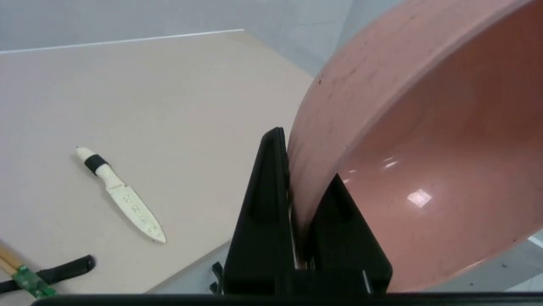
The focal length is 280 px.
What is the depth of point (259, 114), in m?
0.578
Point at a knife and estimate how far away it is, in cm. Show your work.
Location: (119, 200)
Edges: (114, 200), (130, 187)
Size in the image = sqrt((130 - 114)**2 + (200 - 187)**2) = 21 px
Actual size ~ 2.5 cm
Depth = focal length * actual size / size in the image = 280 * 2.5 / 21 = 33.3 cm
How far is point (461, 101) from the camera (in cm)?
12.8
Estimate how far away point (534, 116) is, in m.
0.124
